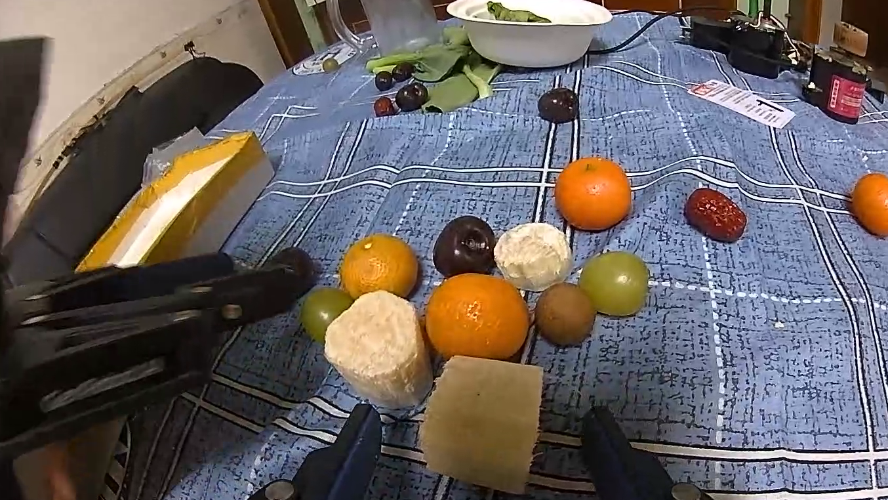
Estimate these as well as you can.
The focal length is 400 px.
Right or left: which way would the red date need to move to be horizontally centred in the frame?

Left.

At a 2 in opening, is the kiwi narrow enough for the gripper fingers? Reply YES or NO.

YES.

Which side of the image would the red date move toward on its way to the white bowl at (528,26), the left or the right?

Left.

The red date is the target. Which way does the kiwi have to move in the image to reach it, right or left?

Right.

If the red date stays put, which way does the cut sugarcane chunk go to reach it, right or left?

Right.

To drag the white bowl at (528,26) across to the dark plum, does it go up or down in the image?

Down.

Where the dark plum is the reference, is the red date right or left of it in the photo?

Right.

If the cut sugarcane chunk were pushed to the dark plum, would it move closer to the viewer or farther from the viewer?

Farther.

